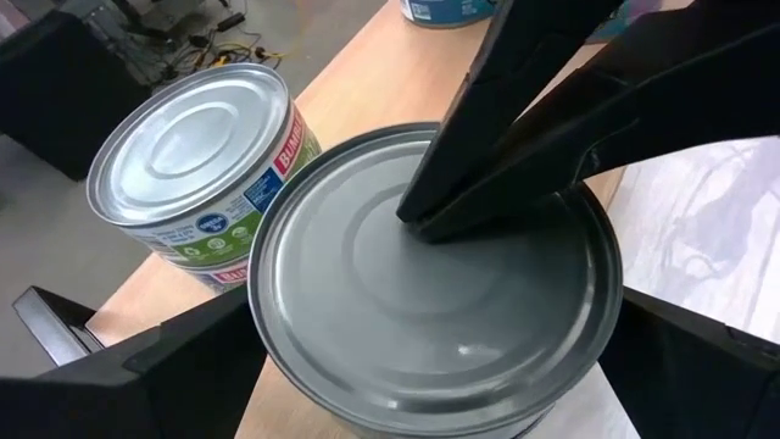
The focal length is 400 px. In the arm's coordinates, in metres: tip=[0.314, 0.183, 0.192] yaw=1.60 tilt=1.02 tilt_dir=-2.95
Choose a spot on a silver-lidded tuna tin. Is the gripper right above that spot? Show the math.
Silver-lidded tuna tin: pixel (434, 339)
Spot straight below the gripper: (429, 292)
Gap right in the picture ≈ 0.003 m
Gap up in the picture ≈ -0.019 m
Picture right, in the arm's axes = (cos(yaw), sin(yaw)) = (cos(1.60), sin(1.60)) = (-0.029, 1.000)
Picture up, in the arm's axes = (-sin(yaw), cos(yaw)) = (-1.000, -0.029)
Move = gap right · picture right + gap up · picture up = 0.003 · (-0.029, 1.000) + (-0.019) · (-1.000, -0.029) = (0.019, 0.004) m
Target = tip + move = (0.314, 0.183) + (0.019, 0.004) = (0.333, 0.187) m
Distance to move = √(0.019² + 0.004²) = 0.019 m
Lined up (within 0.02 m)? 0.019 < 0.02, so yes
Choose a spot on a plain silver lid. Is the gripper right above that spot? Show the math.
Plain silver lid: pixel (196, 135)
Spot straight below the gripper: (429, 292)
Gap right in the picture ≈ -0.085 m
Gap up in the picture ≈ 0.071 m
Picture right, in the arm's axes = (cos(yaw), sin(yaw)) = (cos(1.60), sin(1.60)) = (-0.029, 1.000)
Picture up, in the arm's axes = (-sin(yaw), cos(yaw)) = (-1.000, -0.029)
Move = gap right · picture right + gap up · picture up = -0.085 · (-0.029, 1.000) + 0.071 · (-1.000, -0.029) = (-0.069, -0.087) m
Target = tip + move = (0.314, 0.183) + (-0.069, -0.087) = (0.245, 0.096) m
Distance to move = √((-0.069)² + (-0.087)²) = 0.111 m
Lined up (within 0.02 m)? 0.111 ≥ 0.02, so no
